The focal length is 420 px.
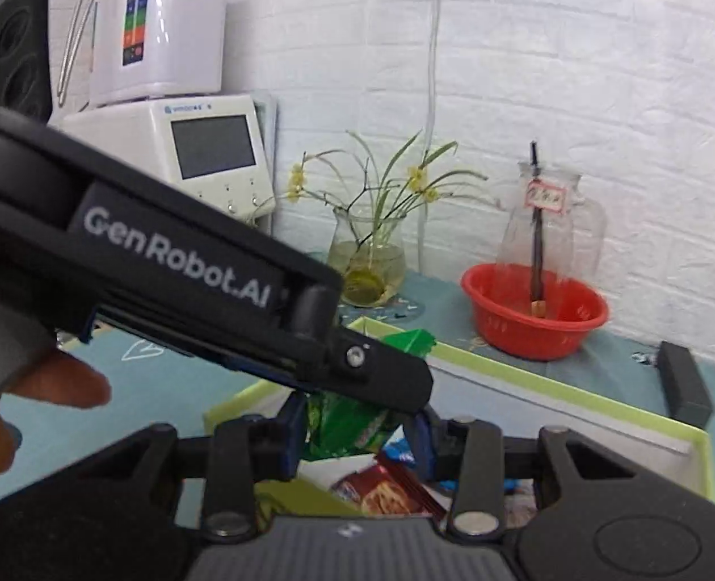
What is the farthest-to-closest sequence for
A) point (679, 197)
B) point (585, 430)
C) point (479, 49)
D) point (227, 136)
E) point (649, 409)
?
point (227, 136)
point (479, 49)
point (679, 197)
point (649, 409)
point (585, 430)

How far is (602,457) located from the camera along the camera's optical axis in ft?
0.241

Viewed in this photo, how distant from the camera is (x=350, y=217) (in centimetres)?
55.5

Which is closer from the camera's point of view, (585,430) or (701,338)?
(585,430)

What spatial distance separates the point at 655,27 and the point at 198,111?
2.266 ft

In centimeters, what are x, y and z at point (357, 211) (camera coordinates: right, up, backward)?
(0.0, 10.6, -56.4)

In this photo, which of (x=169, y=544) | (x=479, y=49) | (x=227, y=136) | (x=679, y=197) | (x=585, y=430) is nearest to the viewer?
(x=169, y=544)

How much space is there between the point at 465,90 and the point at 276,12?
1.307 feet

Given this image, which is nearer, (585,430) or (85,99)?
(585,430)

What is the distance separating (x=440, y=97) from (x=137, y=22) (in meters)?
0.523

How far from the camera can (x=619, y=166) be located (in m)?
0.463

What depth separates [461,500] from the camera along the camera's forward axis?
0.063 meters

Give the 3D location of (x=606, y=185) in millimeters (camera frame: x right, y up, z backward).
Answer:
(332, 140, -482)

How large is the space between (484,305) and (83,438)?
419mm

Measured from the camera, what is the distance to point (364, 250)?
558 millimetres

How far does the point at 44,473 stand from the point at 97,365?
0.160 metres

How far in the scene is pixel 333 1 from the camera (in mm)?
593

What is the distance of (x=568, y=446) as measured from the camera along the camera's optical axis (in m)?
0.081

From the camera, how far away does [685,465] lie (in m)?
0.205

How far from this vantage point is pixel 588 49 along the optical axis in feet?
1.414

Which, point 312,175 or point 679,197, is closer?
point 679,197

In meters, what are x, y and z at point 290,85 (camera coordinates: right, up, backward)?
(-0.120, 0.368, -0.690)

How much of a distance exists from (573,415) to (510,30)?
0.501m
